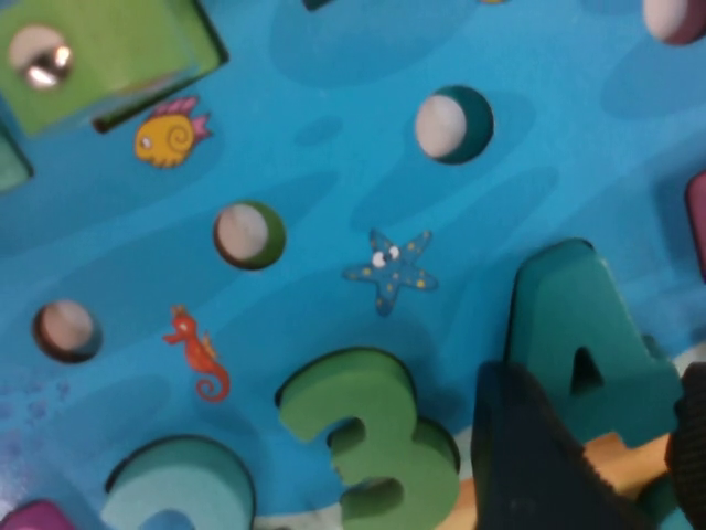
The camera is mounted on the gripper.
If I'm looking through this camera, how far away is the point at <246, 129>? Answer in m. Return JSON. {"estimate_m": 0.11}
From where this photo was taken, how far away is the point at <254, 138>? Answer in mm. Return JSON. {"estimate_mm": 110}
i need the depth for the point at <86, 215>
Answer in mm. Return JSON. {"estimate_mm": 117}
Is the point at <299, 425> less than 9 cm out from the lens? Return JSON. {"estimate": false}
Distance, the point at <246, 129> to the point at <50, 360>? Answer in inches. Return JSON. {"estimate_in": 2}
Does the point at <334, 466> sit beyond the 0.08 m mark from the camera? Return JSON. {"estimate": true}
